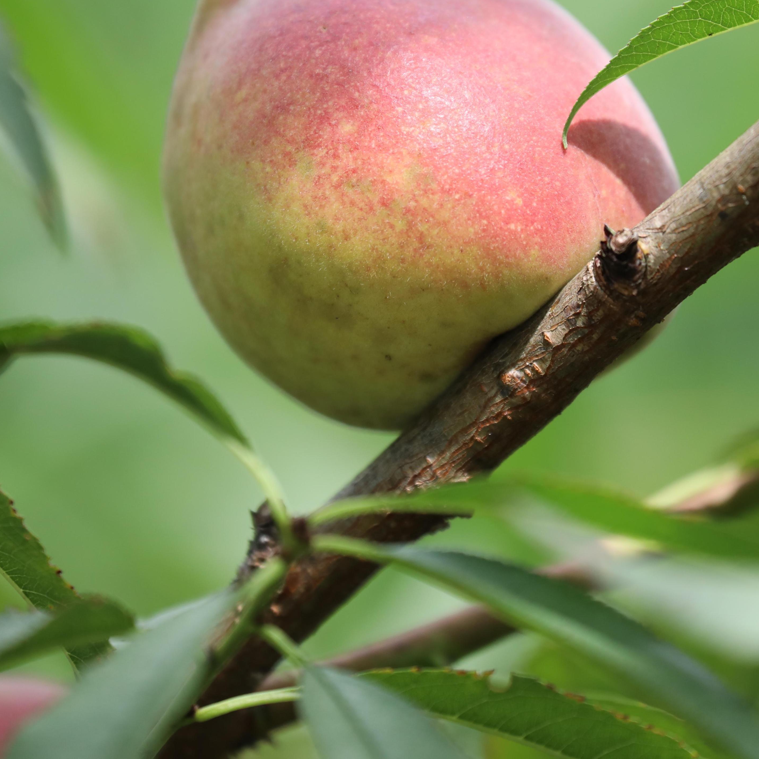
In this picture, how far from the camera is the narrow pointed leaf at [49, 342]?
21.2 cm.

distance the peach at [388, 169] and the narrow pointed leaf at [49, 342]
Approximately 5.1 cm.

